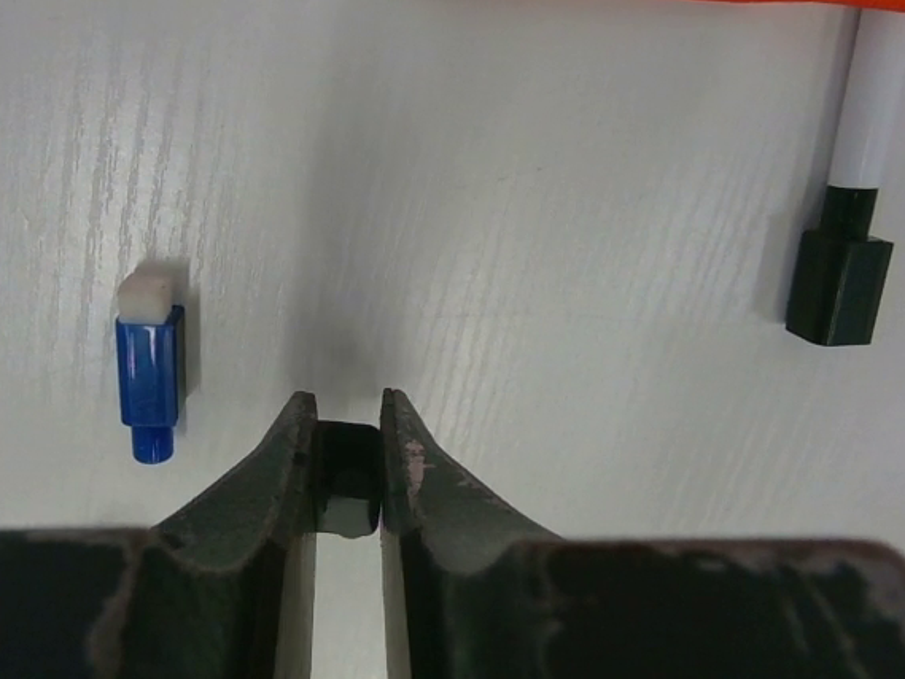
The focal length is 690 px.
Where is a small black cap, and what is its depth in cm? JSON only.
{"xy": [842, 256], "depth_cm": 14.0}
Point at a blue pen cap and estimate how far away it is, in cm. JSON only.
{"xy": [148, 341], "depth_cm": 13.6}
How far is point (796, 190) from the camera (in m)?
0.145
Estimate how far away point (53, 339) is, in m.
0.147
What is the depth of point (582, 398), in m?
0.160
